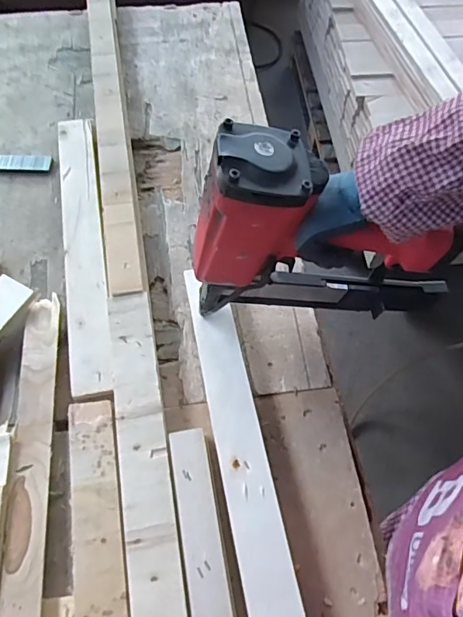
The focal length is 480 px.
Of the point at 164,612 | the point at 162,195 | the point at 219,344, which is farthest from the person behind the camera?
the point at 162,195

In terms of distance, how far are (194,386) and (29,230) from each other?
32.5 cm

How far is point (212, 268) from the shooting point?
45.1 centimetres

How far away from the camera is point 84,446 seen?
1.658 ft

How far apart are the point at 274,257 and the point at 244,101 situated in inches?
16.93

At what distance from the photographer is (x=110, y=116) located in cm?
72.2

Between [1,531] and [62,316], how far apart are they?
25.1 centimetres

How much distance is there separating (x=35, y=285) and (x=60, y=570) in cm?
34.1

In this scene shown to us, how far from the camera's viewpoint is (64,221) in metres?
0.66

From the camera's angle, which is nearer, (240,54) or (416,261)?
(416,261)

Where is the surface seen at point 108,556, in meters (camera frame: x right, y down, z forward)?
(-0.118, 0.239, 0.458)

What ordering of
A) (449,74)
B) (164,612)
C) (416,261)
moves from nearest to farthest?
(164,612) → (416,261) → (449,74)

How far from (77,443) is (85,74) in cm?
62.2

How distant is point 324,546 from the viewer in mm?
486

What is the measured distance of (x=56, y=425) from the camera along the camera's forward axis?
0.54 meters

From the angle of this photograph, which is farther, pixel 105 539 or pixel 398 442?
pixel 398 442

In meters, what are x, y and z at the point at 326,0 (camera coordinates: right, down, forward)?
(0.263, -0.850, 1.355)

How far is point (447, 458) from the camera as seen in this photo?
1144mm

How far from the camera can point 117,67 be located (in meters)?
0.78

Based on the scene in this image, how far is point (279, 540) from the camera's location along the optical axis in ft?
1.50

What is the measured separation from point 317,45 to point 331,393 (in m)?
1.23

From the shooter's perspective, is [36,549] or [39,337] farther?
[39,337]

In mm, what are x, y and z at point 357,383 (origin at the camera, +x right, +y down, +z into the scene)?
(334, 199, 1283)
